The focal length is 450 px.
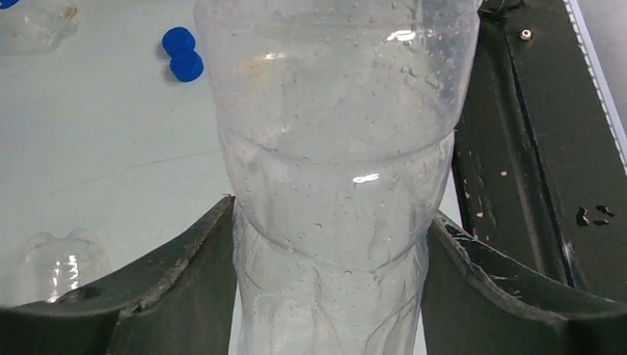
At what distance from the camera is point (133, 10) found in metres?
0.474

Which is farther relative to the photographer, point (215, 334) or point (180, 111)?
point (180, 111)

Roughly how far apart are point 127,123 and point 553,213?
0.374m

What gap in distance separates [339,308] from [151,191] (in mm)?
326

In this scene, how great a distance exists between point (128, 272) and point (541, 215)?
30.8 cm

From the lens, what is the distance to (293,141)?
8.1 centimetres

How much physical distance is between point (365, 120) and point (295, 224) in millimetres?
27

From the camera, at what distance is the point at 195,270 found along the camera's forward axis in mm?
97

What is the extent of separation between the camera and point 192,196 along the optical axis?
38.5 cm

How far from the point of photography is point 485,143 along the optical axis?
349 millimetres

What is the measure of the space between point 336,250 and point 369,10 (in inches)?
1.88

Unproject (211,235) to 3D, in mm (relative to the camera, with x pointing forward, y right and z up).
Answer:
(114, -25, -14)

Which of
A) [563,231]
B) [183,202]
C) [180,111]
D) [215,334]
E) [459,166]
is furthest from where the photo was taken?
[180,111]

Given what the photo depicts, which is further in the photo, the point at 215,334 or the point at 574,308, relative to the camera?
the point at 215,334

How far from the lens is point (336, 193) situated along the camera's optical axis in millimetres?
85

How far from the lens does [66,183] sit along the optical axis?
0.414 meters

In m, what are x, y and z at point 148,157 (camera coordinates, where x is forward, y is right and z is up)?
(0.407, -0.147, 0.019)

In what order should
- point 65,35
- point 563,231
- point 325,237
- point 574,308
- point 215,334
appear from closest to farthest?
point 574,308 < point 325,237 < point 215,334 < point 563,231 < point 65,35

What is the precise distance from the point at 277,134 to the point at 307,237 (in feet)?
0.077

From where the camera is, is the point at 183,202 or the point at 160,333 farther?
the point at 183,202

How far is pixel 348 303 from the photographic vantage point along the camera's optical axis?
103mm

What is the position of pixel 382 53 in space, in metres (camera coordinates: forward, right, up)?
(0.074, 0.012, 0.021)

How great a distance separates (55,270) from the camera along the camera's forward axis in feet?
1.106
